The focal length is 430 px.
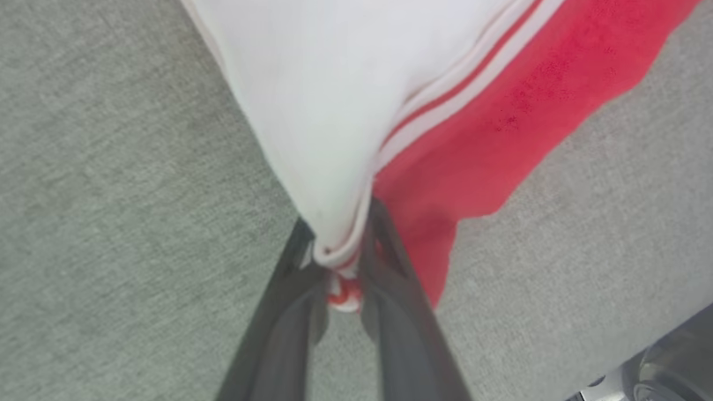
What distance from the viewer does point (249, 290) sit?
0.129 m

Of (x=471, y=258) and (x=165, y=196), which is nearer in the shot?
(x=165, y=196)

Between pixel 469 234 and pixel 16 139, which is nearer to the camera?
pixel 16 139

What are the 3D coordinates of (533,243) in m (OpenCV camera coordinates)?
(0.059, 0.014, 0.142)

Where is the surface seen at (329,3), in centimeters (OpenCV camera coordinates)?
(-0.7, -4.9, 10.6)

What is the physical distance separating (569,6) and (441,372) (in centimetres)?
10.6

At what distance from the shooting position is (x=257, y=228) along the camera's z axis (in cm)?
12.5

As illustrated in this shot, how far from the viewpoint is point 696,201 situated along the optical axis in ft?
0.491

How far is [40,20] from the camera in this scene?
104mm

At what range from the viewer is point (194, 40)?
110 millimetres

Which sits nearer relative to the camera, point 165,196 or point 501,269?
point 165,196

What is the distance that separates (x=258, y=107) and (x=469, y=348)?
0.352ft

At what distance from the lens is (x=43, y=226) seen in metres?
0.116

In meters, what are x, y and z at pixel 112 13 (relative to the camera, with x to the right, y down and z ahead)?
(-0.061, -0.047, 0.106)

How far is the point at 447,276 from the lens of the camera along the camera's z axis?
139 millimetres

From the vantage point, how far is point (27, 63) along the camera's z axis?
0.348 feet

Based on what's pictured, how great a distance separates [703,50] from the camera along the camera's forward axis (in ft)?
0.430

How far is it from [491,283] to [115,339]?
4.62 inches

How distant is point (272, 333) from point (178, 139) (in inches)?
2.70

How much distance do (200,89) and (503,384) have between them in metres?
0.145
